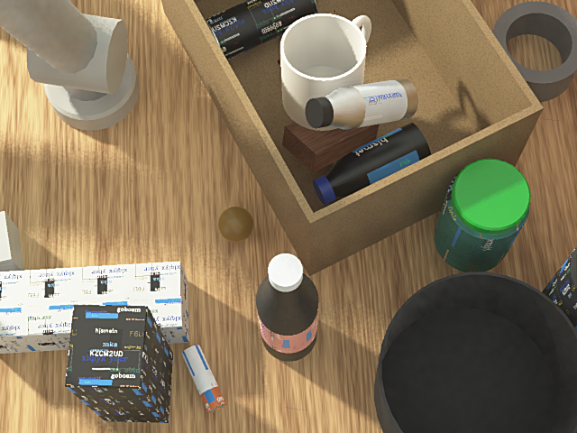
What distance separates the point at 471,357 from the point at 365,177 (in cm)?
22.4

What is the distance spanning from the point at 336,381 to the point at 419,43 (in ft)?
1.375

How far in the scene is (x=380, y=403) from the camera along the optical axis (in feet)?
3.269

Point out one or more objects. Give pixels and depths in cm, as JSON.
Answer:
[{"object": "can", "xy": [256, 23], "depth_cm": 117.3}, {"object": "mug", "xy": [321, 58], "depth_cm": 112.6}]

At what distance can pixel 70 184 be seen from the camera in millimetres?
1162

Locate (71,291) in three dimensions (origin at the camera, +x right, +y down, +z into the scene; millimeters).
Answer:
(-223, 77, 1044)

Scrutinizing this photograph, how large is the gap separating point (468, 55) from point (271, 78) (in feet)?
0.788

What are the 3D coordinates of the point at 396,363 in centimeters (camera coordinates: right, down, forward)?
(11.5, 15.6, 108.0)

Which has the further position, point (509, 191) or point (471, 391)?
point (471, 391)

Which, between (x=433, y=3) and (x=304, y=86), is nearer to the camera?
(x=304, y=86)

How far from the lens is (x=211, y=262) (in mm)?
1126

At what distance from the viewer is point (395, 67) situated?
3.954ft

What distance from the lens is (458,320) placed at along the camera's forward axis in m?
1.095

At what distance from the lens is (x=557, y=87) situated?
1.162 meters

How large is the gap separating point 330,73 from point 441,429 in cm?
40.5

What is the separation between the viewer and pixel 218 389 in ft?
3.484

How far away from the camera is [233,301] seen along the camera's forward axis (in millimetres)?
1110

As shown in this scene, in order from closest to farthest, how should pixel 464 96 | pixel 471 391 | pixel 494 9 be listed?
1. pixel 471 391
2. pixel 464 96
3. pixel 494 9
